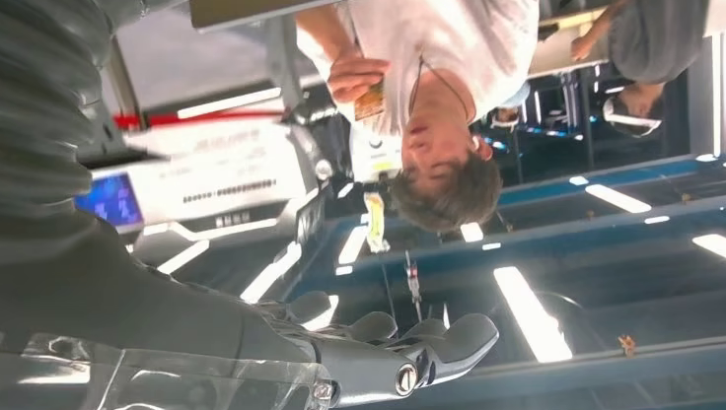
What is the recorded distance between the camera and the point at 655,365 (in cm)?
206.5

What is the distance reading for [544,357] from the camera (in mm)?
2337

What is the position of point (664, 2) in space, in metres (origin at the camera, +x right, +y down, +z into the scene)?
(1.243, -0.836, 1.724)

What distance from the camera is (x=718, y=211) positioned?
317.3cm

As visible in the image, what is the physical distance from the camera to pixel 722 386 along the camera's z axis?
199.0 centimetres

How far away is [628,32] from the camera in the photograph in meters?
1.83

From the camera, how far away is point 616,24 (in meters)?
1.87

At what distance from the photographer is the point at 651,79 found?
71.46 inches

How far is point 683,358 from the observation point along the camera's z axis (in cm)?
203.2

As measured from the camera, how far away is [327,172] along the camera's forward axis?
2.15 m

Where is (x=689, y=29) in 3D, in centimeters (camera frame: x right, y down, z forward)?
(136.8, -73.9, 174.6)

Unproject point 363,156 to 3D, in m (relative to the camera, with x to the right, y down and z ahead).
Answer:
(0.004, -0.224, 1.978)
